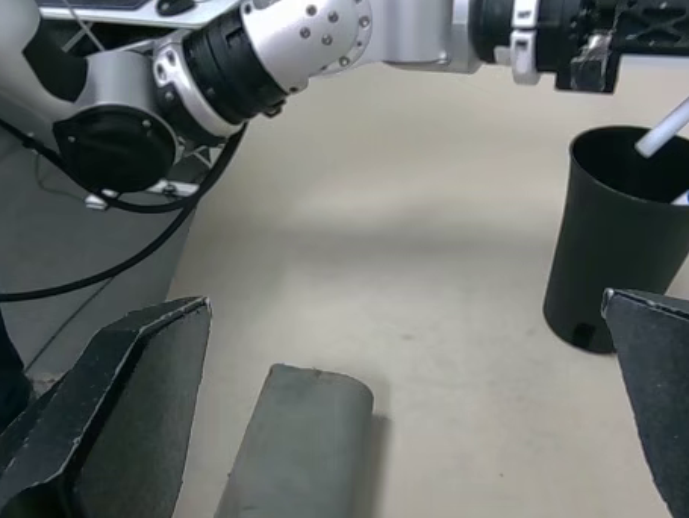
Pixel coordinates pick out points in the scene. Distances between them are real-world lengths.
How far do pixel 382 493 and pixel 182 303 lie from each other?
196mm

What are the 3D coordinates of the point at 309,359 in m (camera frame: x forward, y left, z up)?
(0.321, 0.018, -0.054)

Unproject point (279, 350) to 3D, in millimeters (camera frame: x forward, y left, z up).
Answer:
(325, 34, -49)

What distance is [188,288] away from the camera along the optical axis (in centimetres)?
35.5

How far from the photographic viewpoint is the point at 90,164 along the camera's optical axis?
0.333 meters

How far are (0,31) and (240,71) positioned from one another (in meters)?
0.116

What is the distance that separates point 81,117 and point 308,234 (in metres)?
0.154

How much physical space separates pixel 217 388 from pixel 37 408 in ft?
0.794

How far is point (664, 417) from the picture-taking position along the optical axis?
85 millimetres

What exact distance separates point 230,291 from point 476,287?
0.147 metres

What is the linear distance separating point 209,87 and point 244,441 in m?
0.189

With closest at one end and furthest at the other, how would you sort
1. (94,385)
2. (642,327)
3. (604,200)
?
(94,385) < (642,327) < (604,200)

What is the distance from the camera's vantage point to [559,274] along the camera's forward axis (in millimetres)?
346

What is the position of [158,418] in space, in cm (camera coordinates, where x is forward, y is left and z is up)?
(7.9, 2.4, -2.1)

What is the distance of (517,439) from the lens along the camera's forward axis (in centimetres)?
28.4

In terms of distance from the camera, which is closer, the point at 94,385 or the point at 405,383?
the point at 94,385

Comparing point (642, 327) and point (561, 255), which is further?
point (561, 255)

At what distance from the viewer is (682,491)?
0.081 m

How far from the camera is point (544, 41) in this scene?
287mm

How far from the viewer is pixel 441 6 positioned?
0.304 m

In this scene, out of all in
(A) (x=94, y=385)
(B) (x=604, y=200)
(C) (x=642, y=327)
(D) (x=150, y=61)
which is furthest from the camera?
(D) (x=150, y=61)

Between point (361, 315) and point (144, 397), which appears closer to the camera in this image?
point (144, 397)

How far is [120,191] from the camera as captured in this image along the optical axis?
1.155 ft
